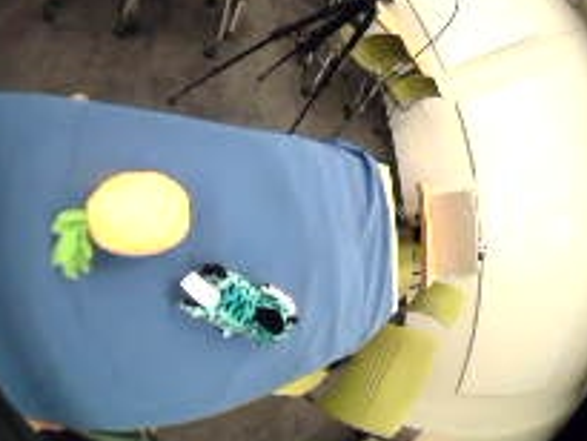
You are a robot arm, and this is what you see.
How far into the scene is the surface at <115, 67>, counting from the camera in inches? roughly 26.0in
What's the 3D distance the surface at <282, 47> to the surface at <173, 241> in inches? roughly 72.3in
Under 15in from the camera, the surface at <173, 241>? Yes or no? yes
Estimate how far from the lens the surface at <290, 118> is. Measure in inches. roughly 54.5in
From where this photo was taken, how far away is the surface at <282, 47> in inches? roughly 54.9in
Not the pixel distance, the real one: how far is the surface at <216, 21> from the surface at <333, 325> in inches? roughly 69.6in
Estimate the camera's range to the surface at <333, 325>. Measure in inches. roughly 17.2in
